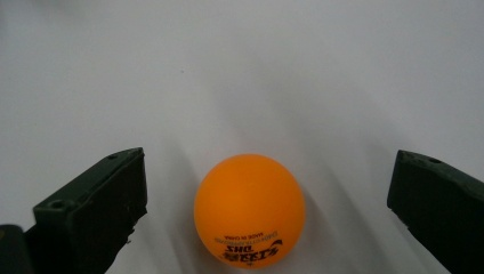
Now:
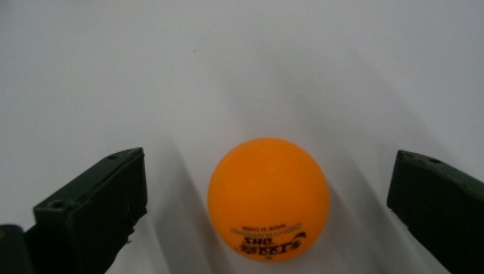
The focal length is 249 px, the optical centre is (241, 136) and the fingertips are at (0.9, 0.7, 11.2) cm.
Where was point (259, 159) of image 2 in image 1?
[240, 174]
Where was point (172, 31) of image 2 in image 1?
[163, 49]
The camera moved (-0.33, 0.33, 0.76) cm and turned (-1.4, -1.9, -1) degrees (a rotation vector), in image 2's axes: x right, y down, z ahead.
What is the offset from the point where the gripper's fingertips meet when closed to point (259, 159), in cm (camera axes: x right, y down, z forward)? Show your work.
In image 1: (240, 174)
Lens distortion: small
Without the rotation = (240, 174) rotated by (1.4, 1.9, 1) degrees = (248, 168)
Parallax in x = 248 - 259 = -11 px
Pixels from centre = 248 - 241 = 7 px
Depth = (focal length × move right - pixels from centre × move ahead) / parallax = (249 × (-0.33) - 7 × 0.76) / (-11) = (-82.17 - 5.32) / (-11) = -87.49 / (-11) = 8.0 cm
Right of the camera = (x - centre x) × depth / focal length = (259 - 241) × 8.0 / 249 = 0.6 cm
Down from the camera = (y - centre y) × depth / focal length = (159 - 136) × 8.0 / 249 = 0.7 cm
From the fingertips = (right, down, depth) - fingertips = (0.6, 0.7, 8.0) - (0.9, 0.7, 11.2) = (-0.3, 0.0, -3.2) cm
Between the fingers? maybe
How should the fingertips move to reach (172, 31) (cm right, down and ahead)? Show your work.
In image 1: (163, 49)
Lens distortion: small
Without the rotation = (163, 49) rotated by (1.4, 1.9, 1) degrees = (173, 42)
Parallax in y = 42 - 31 = 11 px
Pixels from centre = 42 - 136 = -94 px
Depth = (focal length × move down - pixels from centre × move ahead) / parallax = (249 × 0.33 - (-94) × 0.76) / 11 = (82.17 - (-71.44)) / 11 = 153.61 / 11 = 14.0 cm
Right of the camera = (x - centre x) × depth / focal length = (172 - 241) × 14.0 / 249 = -3.9 cm
Down from the camera = (y - centre y) × depth / focal length = (31 - 136) × 14.0 / 249 = -5.9 cm
From the fingertips = (right, down, depth) - fingertips = (-3.9, -5.9, 14.0) - (0.9, 0.7, 11.2) = (-4.8, -6.6, 2.8) cm
Between the fingers? no
